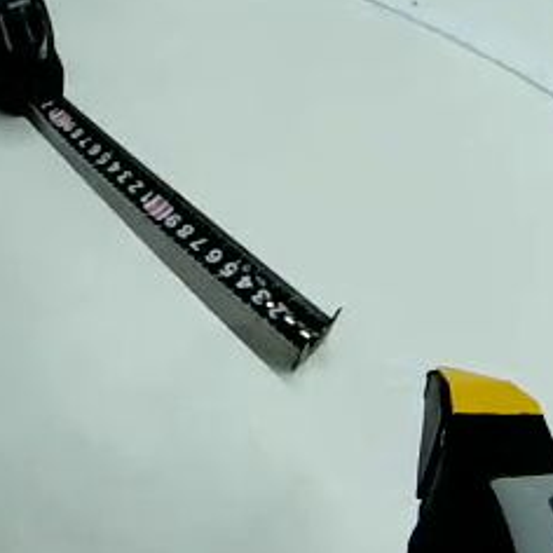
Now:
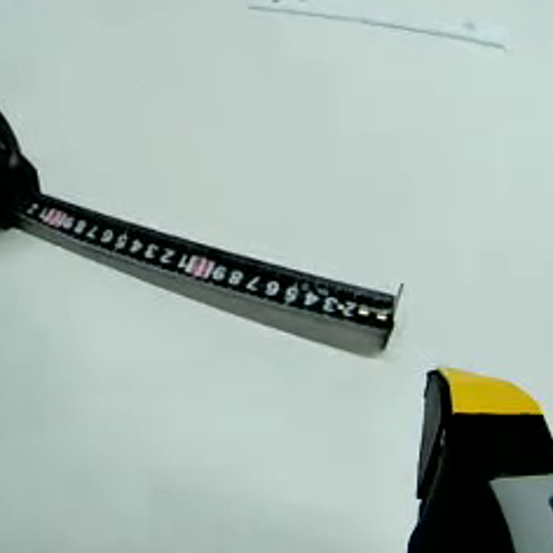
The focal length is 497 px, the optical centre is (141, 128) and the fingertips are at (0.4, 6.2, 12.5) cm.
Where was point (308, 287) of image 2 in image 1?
[248, 270]
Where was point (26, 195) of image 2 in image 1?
[47, 91]
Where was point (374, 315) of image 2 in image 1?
[299, 328]
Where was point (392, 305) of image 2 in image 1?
[323, 327]
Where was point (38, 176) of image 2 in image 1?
[64, 78]
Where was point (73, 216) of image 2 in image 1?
[76, 123]
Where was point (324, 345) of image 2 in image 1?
[239, 339]
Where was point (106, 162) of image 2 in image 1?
[138, 90]
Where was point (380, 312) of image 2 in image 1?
[306, 329]
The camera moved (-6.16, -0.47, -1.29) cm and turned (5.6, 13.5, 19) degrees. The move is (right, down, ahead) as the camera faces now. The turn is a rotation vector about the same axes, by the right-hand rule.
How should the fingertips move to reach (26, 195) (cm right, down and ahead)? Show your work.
Match in image 1: (47, 91)
Lens distortion: small
Without the rotation = (47, 91) rotated by (-5.6, -13.5, -19) degrees = (-80, 194)
Disparity in x = -80 − 26 = -106 px
Pixels from centre = -80 − 141 = -221 px
Depth = (focal length × move right − pixels from centre × move ahead) / disparity = (497 × (-6.16) − (-221) × (-1.29)) / (-106) = (-3061.52 − 285.09) / (-106) = -3346.61 / (-106) = 31.6 cm
Right of the camera = (x − centre x) × depth / focal length = (26 − 141) × 31.6 / 497 = -7.3 cm
Down from the camera = (y − centre y) × depth / focal length = (195 − 128) × 31.6 / 497 = 4.3 cm
Offset = (right, down, depth) − fingertips = (-7.3, 4.3, 31.6) − (0.4, 6.2, 12.5) = (-7.7, -1.9, 19.1) cm
Is that point where the fingertips would close? no
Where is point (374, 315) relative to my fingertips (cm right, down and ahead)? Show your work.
Match in image 1: (299, 328)
Lens distortion: too large to triangulate
Estimated depth ≈ 20.1 cm
Right of the camera ≈ 10.8 cm
Down from the camera ≈ 8.6 cm
Offset = (right, down, depth) − fingertips = (10.8, 8.6, 20.1) − (0.4, 6.2, 12.5) = (10.4, 2.4, 7.6) cm
Is that point where the fingertips would close? no
